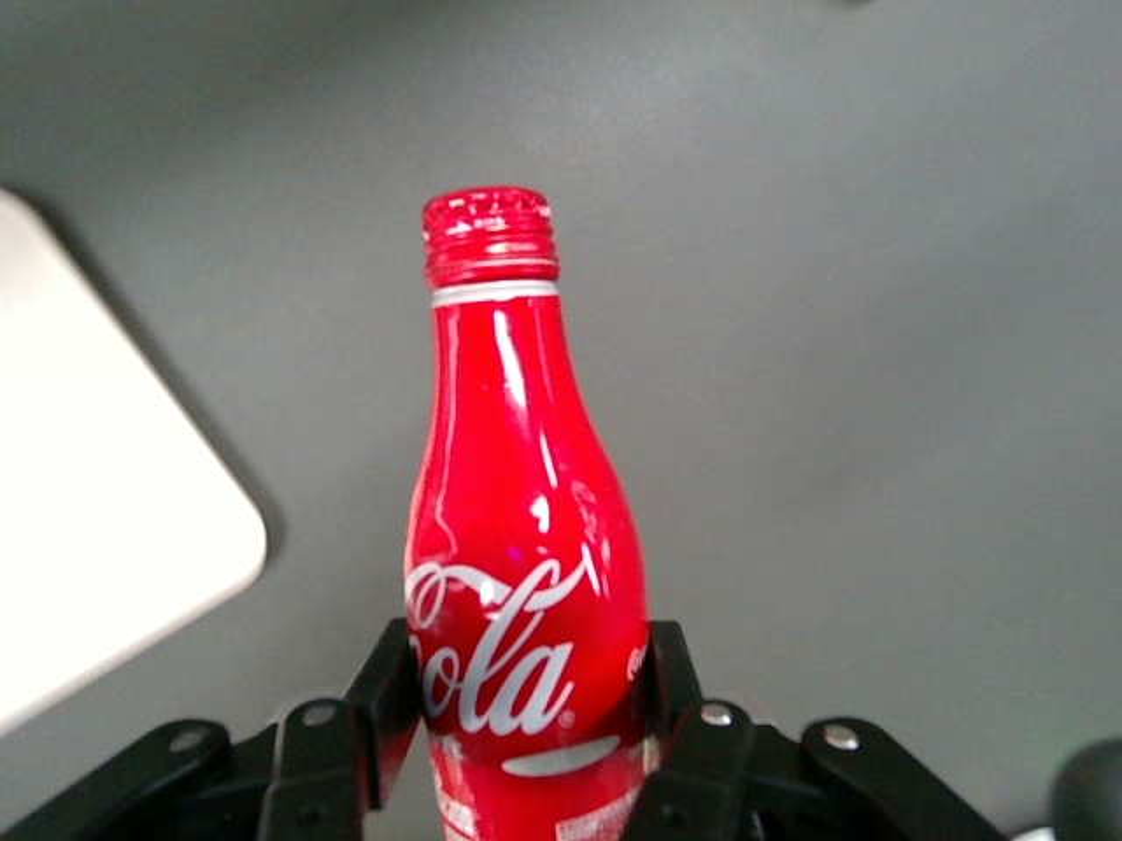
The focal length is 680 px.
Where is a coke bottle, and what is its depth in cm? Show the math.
Position in the image: (523, 565)
Opposite edges: (408, 524), (627, 507)
Span in pixels = sqrt((627 - 408)^2 + (524 - 507)^2) = 220 px
Actual span: about 4.4 cm
Distance = focal length * actual span / span in pixels = 680 * 4.4 / 220 = 13.6 cm
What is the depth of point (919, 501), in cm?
46.1
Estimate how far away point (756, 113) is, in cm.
40.0
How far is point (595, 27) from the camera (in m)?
0.381
